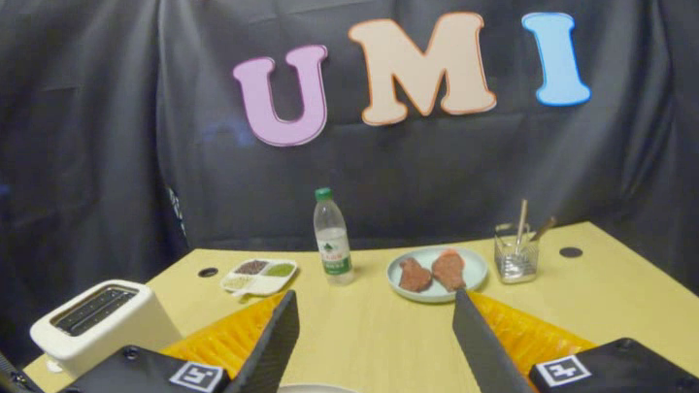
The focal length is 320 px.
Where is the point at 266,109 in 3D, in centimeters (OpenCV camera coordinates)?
(-25.6, -29.7, 90.8)

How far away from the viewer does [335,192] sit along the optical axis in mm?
930

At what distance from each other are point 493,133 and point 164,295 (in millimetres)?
949

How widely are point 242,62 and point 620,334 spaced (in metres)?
1.185

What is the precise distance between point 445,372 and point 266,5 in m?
1.125

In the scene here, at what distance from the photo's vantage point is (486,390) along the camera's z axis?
88 mm

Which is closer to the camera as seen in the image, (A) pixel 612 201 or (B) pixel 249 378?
(B) pixel 249 378

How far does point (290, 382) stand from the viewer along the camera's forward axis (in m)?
0.361

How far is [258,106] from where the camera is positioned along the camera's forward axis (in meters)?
0.910

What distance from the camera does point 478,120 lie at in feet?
2.552

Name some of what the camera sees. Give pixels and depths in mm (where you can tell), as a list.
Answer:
- white toaster [101,321]
- green cap [322,194]: 610 mm
- wooden table [382,345]: 432 mm

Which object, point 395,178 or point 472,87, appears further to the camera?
point 395,178

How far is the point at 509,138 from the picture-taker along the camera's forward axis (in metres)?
0.771

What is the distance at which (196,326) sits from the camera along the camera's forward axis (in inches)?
19.64

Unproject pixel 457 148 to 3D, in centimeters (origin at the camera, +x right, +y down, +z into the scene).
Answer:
(29.0, -14.5, 81.2)

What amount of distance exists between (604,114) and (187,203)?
1.349 m

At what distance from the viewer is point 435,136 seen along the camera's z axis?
81.6 cm

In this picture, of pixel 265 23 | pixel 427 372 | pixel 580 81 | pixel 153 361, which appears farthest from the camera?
pixel 265 23
